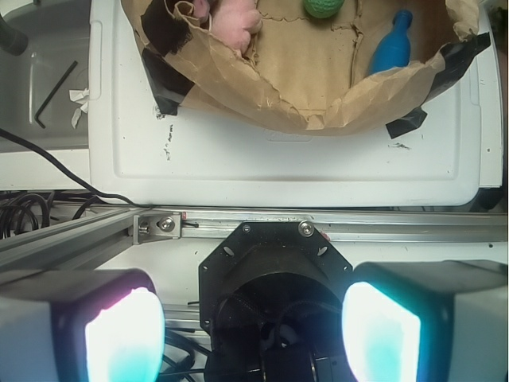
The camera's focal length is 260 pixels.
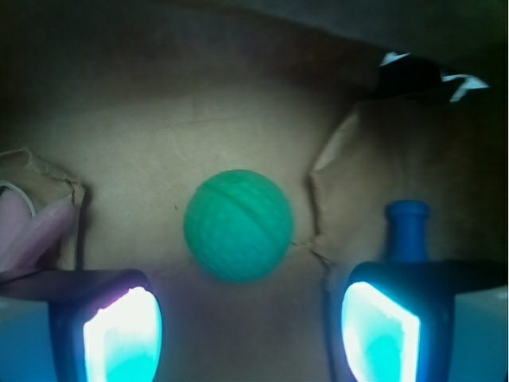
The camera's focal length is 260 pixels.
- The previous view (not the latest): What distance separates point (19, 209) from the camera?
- 32.2 cm
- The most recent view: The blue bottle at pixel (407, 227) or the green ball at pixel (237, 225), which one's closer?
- The green ball
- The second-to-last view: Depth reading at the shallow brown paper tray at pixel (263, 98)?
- 14.7 cm
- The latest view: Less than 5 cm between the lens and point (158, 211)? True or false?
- False
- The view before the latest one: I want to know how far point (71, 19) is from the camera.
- 29.1 cm
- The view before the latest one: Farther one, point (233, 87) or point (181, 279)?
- Point (181, 279)
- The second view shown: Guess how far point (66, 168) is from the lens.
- 10.9 cm
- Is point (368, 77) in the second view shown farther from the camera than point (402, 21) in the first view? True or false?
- False
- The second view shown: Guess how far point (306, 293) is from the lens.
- 12.1 cm
